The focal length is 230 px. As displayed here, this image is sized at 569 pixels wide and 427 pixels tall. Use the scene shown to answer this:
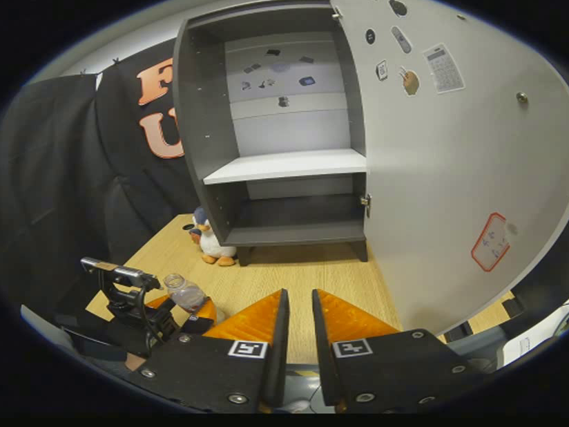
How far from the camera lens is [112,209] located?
2.811ft

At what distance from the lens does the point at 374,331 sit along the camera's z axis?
0.08 m

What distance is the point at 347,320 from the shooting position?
98mm

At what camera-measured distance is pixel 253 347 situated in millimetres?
70

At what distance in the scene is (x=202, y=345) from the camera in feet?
0.22

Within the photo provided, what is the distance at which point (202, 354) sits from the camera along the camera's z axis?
0.06 meters

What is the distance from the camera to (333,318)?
0.10 m

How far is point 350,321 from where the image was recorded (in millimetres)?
96
